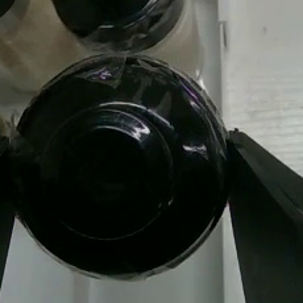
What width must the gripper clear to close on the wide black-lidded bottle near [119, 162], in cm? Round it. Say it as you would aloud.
Five centimetres
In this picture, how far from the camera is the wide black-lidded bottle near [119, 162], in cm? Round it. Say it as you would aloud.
Twelve centimetres
